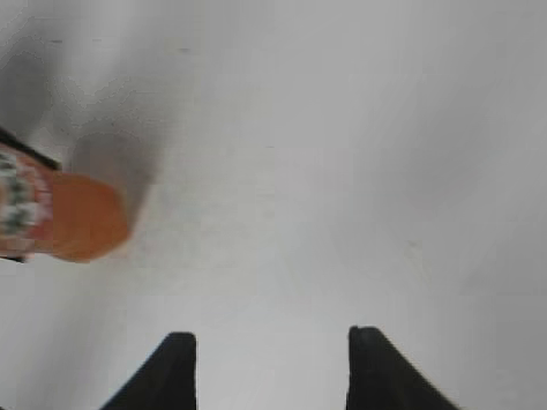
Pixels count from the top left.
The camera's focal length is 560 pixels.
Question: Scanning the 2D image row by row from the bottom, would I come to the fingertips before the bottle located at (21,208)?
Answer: yes

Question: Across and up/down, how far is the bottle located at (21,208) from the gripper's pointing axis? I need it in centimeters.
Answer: left by 12.5 / down by 2.5

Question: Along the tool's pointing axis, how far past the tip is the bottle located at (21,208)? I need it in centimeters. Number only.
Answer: 17.9

